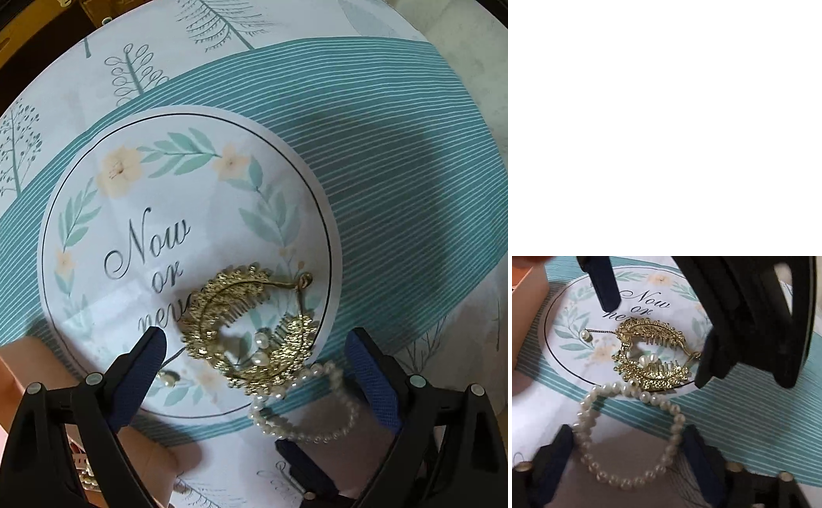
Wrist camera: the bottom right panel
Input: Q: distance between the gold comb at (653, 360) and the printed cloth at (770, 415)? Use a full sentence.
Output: The printed cloth at (770, 415) lies at a distance from the gold comb at (653, 360) of about 0.111 m.
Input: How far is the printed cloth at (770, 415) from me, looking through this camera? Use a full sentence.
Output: The printed cloth at (770, 415) has a depth from the camera of 0.150 m.
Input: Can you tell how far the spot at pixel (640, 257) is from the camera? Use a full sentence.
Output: From the lens, the spot at pixel (640, 257) is about 0.259 m away.
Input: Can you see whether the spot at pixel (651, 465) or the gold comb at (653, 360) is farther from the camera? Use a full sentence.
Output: Between the gold comb at (653, 360) and the spot at pixel (651, 465), the one that lies farther from the camera is the gold comb at (653, 360).
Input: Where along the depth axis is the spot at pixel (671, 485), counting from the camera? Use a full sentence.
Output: In camera coordinates, the spot at pixel (671, 485) has a depth of 0.111 m.
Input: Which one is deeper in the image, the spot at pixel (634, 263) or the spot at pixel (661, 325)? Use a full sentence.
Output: Comparing the spot at pixel (661, 325) with the spot at pixel (634, 263), the object at greater depth is the spot at pixel (634, 263).
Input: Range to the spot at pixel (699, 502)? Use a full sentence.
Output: Relative to the camera, the spot at pixel (699, 502) sits at a depth of 0.108 m.
